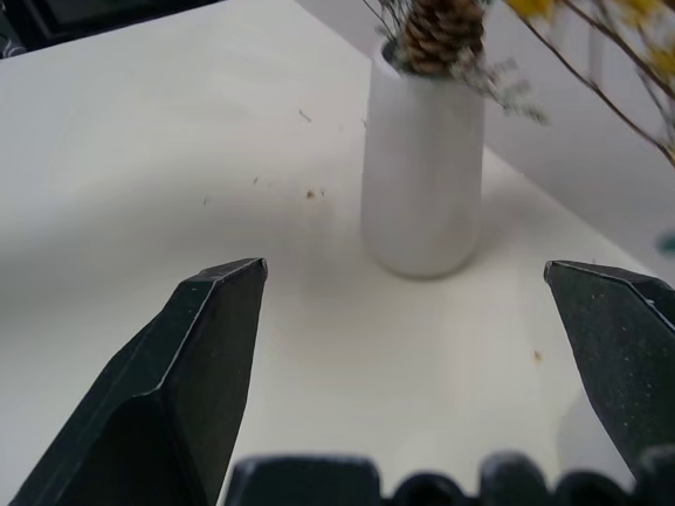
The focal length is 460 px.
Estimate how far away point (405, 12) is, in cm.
20.8
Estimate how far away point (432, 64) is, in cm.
21.3
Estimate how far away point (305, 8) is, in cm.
61.7
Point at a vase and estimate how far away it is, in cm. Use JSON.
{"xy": [425, 120], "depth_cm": 23.3}
